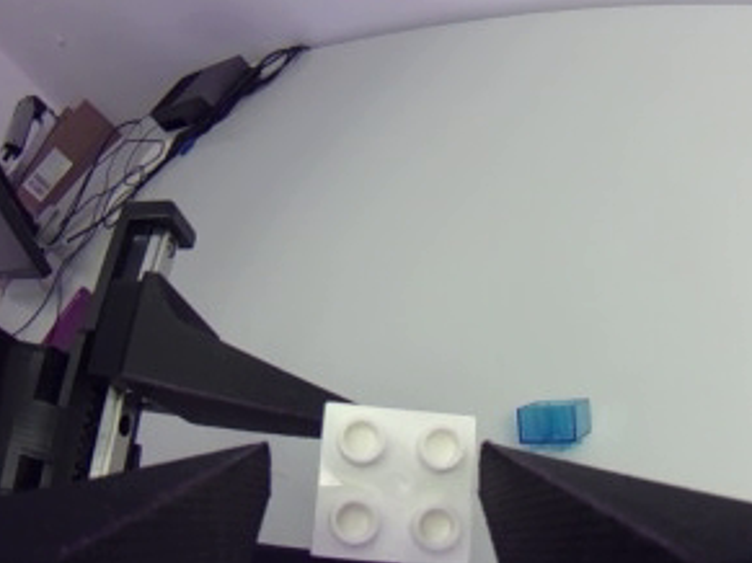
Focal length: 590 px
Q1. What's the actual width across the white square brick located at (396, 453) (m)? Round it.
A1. ~0.03 meters

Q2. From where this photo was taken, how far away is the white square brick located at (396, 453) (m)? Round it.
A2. ~0.12 meters

